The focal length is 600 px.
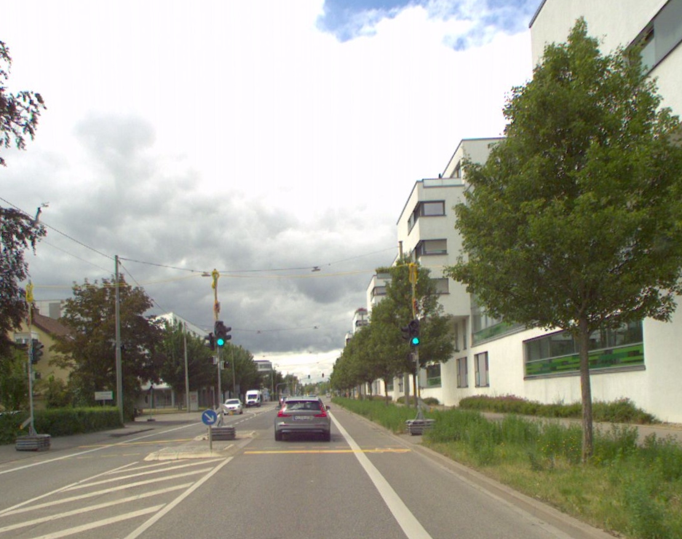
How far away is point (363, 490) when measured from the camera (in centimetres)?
902

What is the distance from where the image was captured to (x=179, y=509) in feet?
24.8

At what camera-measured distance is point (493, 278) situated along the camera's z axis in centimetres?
1057

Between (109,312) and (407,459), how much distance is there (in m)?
32.4

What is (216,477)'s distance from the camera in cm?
1047

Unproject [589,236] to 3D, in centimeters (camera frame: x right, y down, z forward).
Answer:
(357, -41, 923)

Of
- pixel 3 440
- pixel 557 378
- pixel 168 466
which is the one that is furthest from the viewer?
pixel 557 378

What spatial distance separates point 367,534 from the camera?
19.9ft

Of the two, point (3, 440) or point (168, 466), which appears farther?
point (3, 440)

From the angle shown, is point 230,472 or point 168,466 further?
point 168,466

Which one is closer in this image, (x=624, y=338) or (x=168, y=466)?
(x=168, y=466)

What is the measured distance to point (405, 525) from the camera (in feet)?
21.5

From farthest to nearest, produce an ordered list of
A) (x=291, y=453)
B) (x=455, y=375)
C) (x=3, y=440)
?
1. (x=455, y=375)
2. (x=3, y=440)
3. (x=291, y=453)

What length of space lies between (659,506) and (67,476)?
1071 centimetres

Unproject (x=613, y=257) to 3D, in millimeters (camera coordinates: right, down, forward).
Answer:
(4689, -127, 10979)

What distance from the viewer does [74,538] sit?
600 centimetres

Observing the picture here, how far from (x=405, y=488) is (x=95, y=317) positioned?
127ft

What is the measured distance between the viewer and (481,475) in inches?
381

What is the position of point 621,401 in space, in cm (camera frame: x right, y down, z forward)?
(963, 457, 2084)

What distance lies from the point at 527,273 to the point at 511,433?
17.0ft

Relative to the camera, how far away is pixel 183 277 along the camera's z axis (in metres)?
21.4

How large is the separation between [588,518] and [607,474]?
7.40 feet

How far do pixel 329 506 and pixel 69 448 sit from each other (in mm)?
17156
